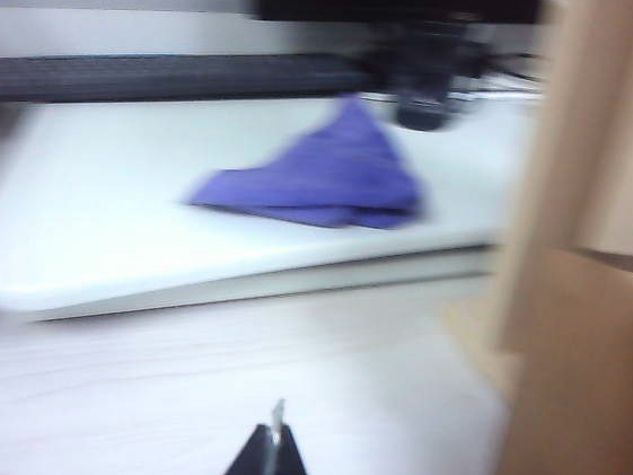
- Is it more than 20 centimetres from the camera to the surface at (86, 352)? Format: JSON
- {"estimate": true}
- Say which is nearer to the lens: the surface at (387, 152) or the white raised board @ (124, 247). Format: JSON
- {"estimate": "white raised board @ (124, 247)"}
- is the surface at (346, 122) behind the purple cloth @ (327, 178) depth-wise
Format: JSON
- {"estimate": true}
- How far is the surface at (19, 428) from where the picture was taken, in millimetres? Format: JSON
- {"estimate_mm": 277}
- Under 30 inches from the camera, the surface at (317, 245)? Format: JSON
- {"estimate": true}
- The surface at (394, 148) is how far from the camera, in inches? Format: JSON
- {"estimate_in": 16.6}
